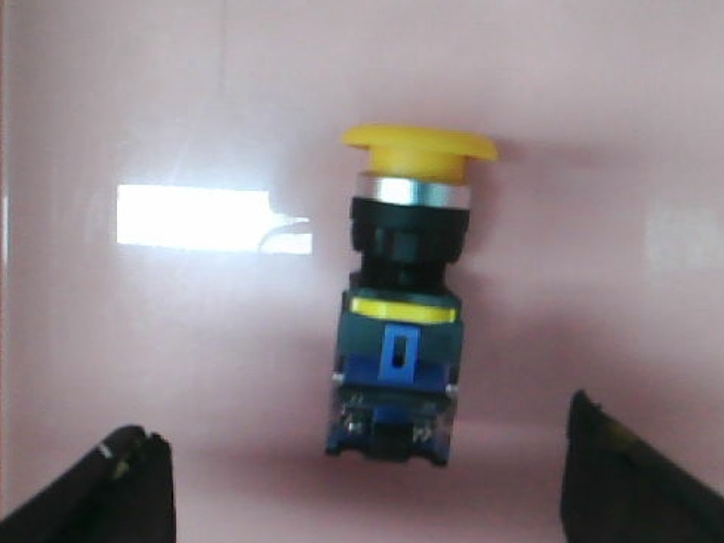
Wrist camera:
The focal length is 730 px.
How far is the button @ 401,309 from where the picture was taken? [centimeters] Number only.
16.2

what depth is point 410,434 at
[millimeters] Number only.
168

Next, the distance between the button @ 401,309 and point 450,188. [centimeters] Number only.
3.0

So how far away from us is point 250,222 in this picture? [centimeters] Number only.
19.9

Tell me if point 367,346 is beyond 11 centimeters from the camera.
Yes

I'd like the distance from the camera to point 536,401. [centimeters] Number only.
20.7

